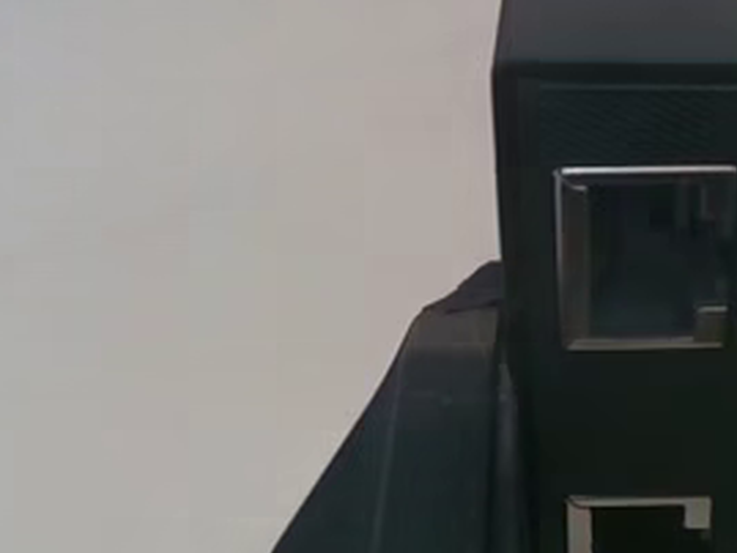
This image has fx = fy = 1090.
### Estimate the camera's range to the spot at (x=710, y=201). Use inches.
2.7 in.

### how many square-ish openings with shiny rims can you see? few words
two, one cut off at the bottom

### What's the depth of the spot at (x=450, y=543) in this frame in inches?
2.5 in.

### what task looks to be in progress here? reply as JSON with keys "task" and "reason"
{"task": "unclear", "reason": "no object is visibly being grasped or moved"}

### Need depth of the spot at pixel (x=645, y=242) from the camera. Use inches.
2.8 in.

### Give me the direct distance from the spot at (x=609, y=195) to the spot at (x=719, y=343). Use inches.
0.5 in.

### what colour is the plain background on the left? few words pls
light greyish beige

